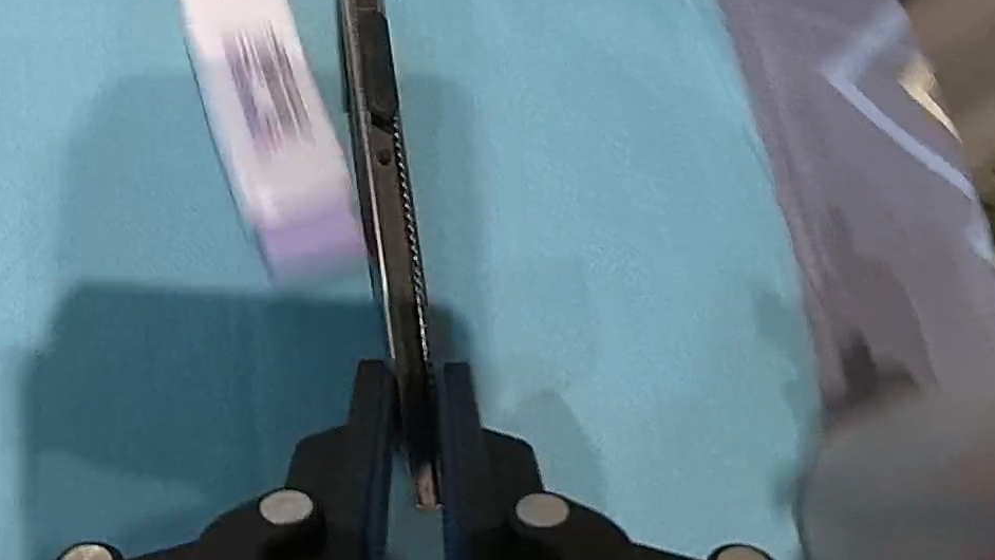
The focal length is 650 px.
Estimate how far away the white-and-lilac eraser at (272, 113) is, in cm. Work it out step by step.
Physical size ≈ 2.4 cm
Endpoints: (212, 135), (321, 97)
Size in the image = √((321 − 212)² + (135 − 97)²) = 115 px
Depth = focal length × physical size / size in the image = 650 × 2.4 / 115 = 13.6 cm
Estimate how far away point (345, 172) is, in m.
0.13
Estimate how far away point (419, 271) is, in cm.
13.1
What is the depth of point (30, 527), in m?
0.10
